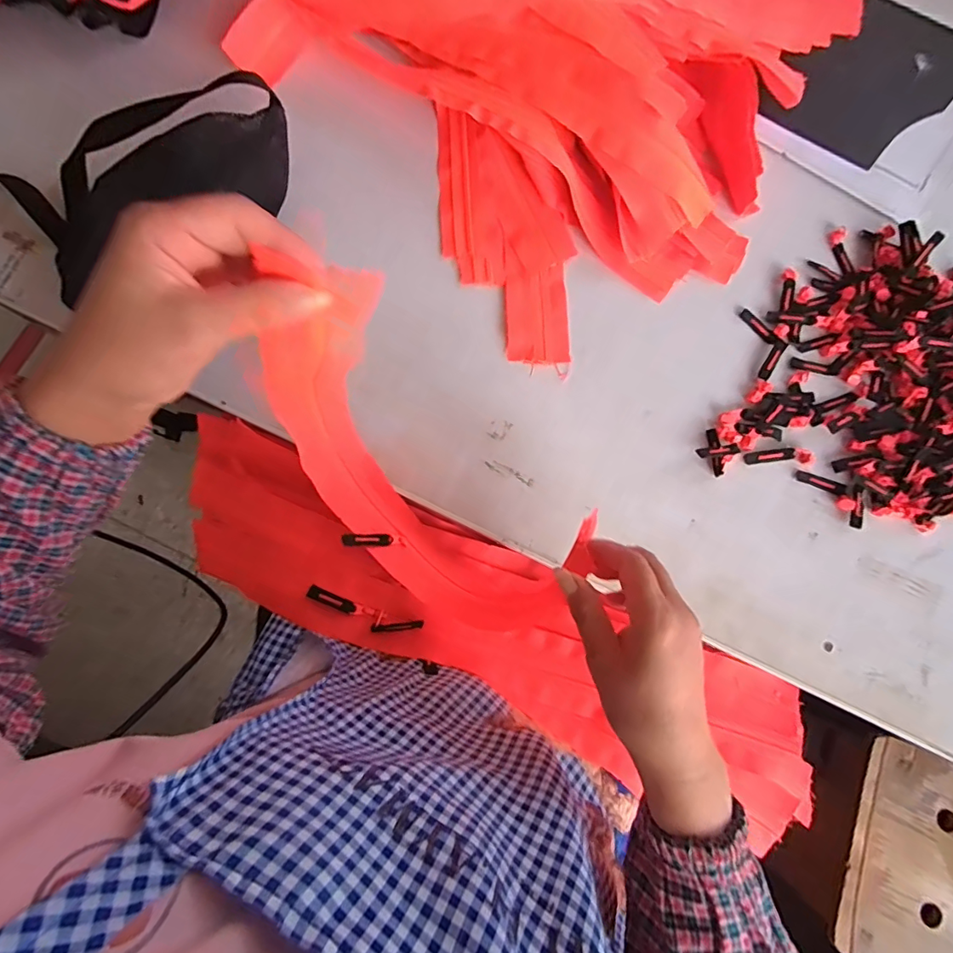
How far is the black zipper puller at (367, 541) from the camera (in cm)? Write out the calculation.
Edge pixels: (341, 540), (393, 540)
Actual size ≈ 4.7 cm
Size in the image = 393 − 341 = 52 px
Focal length ≈ 490 px
Depth = focal length × actual size / size in the image = 490 × 4.7 / 52 = 44.3 cm
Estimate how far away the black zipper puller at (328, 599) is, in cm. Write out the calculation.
Edge pixels: (308, 589), (356, 611)
Actual size ≈ 4.8 cm
Size in the image = √((356 − 308)² + (611 − 589)²) = 53 px
Depth = focal length × actual size / size in the image = 490 × 4.8 / 53 = 44.4 cm
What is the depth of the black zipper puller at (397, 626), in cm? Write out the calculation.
Edge pixels: (370, 628), (423, 625)
Actual size ≈ 4.9 cm
Size in the image = √((423 − 370)² + (628 − 625)²) = 53 px
Depth = focal length × actual size / size in the image = 490 × 4.9 / 53 = 45.3 cm
